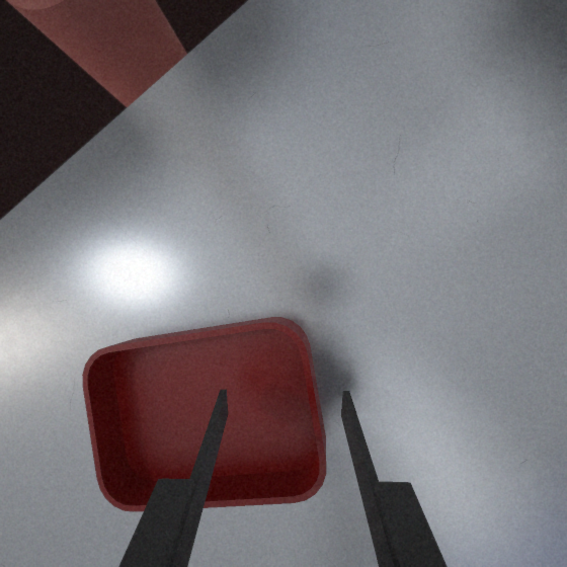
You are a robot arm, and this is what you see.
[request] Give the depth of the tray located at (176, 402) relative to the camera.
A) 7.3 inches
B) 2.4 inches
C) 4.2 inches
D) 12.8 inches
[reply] A
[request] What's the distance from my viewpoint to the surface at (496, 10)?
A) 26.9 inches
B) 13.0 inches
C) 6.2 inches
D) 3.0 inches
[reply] C
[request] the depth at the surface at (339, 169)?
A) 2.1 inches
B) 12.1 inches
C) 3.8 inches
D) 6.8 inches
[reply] D
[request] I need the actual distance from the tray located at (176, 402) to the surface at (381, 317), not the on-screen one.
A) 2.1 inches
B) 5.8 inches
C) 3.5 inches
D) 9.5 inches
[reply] B
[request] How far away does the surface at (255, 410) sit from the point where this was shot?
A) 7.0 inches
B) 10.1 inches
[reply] A
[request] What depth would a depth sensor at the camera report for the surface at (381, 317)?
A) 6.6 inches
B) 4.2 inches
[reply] A
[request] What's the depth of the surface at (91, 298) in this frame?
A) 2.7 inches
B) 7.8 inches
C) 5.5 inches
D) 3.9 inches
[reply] B
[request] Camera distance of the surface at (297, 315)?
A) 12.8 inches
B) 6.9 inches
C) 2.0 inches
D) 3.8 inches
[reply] B
